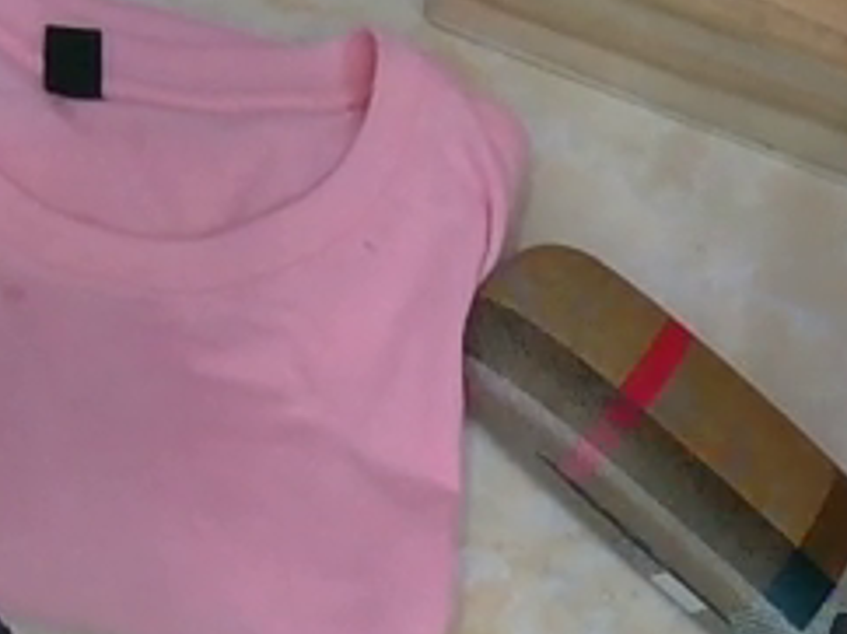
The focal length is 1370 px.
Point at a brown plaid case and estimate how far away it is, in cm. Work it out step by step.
Position in the image: (708, 492)
Opposite edges: (610, 538), (750, 385)
Size in the image = √((750 - 610)² + (538 - 385)²) = 207 px
Physical size ≈ 6.2 cm
Depth = focal length · physical size / size in the image = 1370 · 6.2 / 207 = 41.0 cm
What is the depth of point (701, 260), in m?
0.453
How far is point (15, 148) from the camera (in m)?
0.366
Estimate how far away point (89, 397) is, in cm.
35.6
